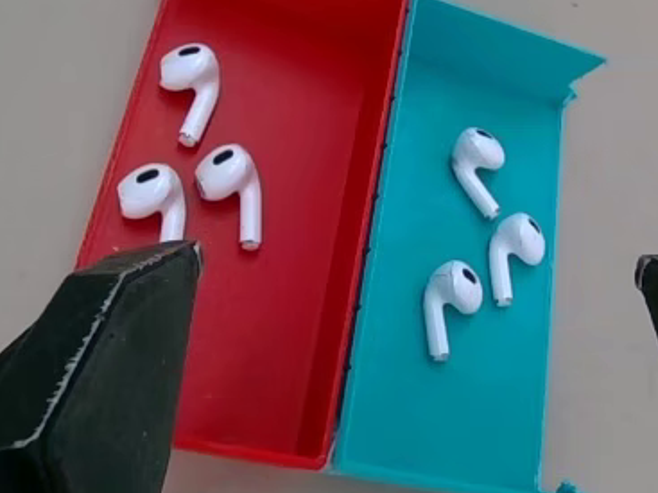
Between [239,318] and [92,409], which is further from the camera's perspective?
[239,318]

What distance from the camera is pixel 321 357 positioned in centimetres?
19.9

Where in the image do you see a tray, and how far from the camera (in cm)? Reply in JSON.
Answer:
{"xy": [400, 65], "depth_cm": 21.2}

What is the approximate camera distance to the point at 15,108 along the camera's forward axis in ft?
0.698

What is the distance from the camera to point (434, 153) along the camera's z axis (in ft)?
0.787

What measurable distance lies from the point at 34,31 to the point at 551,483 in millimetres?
212

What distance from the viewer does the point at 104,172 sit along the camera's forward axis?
21.3 cm

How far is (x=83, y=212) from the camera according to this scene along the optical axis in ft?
0.686

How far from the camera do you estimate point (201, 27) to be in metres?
0.232

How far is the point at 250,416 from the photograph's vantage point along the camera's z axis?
20.0 centimetres

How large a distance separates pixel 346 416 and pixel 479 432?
0.058 metres

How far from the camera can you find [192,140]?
8.45 inches

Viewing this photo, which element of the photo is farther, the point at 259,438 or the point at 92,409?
the point at 259,438

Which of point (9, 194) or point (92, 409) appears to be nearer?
point (92, 409)

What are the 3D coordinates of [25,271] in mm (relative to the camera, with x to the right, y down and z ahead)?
(-83, 7, 201)

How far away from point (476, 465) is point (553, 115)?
0.424ft

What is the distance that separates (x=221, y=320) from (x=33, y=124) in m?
0.081

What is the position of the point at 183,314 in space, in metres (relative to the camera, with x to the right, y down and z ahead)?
(-0.019, 0.009, 0.097)
